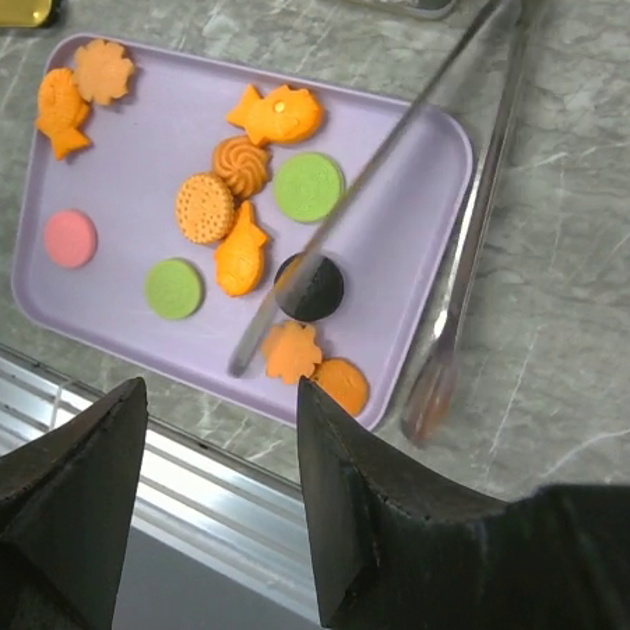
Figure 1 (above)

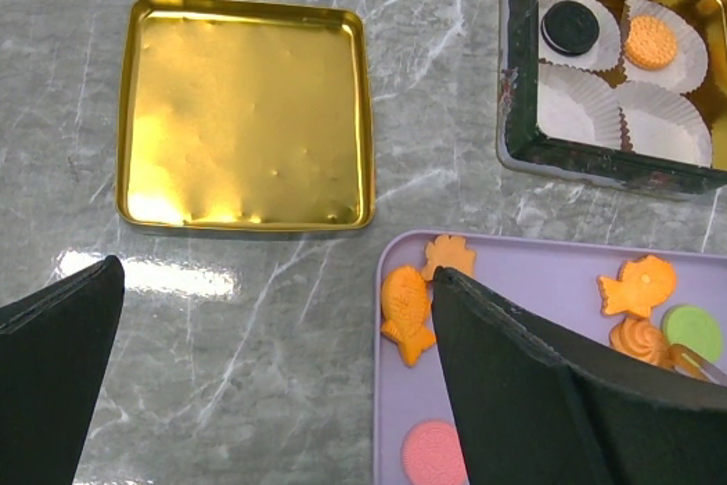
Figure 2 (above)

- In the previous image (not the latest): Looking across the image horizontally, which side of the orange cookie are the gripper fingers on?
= right
